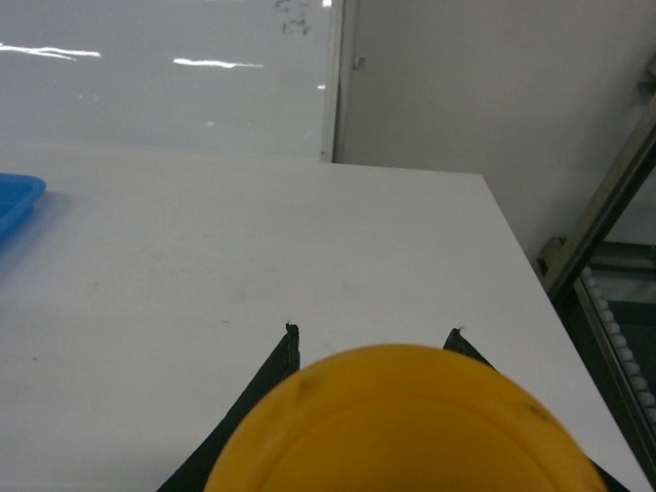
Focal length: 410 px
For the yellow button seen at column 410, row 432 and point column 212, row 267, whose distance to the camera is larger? point column 212, row 267
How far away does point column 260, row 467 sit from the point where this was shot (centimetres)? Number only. 6.1
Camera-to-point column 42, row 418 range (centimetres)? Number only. 31.9
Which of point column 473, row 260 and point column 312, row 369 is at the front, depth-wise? point column 312, row 369
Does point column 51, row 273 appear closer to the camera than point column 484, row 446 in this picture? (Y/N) N
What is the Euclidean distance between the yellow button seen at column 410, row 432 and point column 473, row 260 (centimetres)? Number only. 47.5
